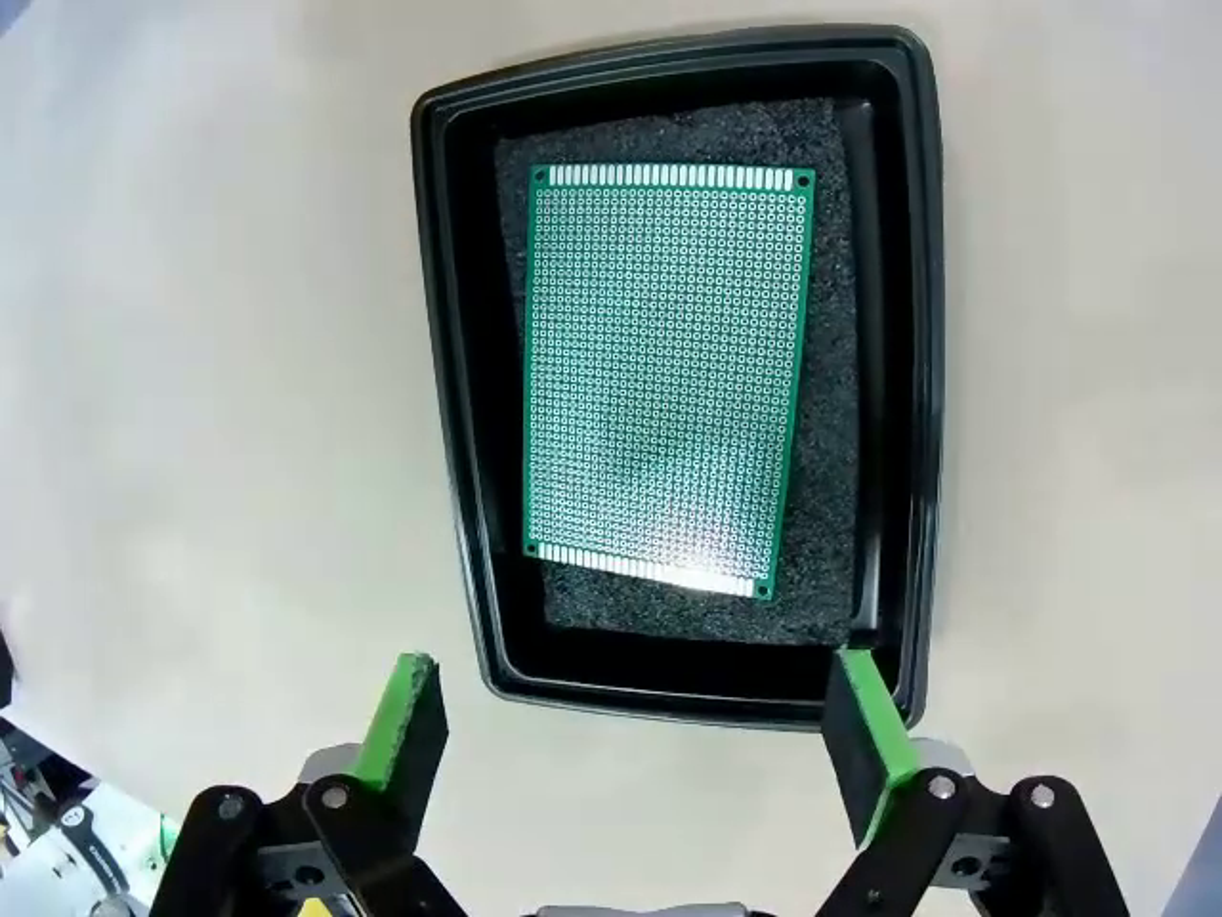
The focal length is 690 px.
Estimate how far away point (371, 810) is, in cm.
8.6
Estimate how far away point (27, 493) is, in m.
0.35
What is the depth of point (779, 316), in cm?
17.7
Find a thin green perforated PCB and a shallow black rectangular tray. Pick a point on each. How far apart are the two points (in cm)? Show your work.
Thin green perforated PCB: pixel (669, 268), depth ≈ 18.3 cm
Shallow black rectangular tray: pixel (871, 67), depth ≈ 14.0 cm
Offset in the image plane ≈ 6.5 cm
Depth offset = 18.3 − 14.0 = 4.3 cm
Straight-line distance = √(offset in the image plane² + depth offset²) = √(6.5² + 4.3²) = 7.8 cm
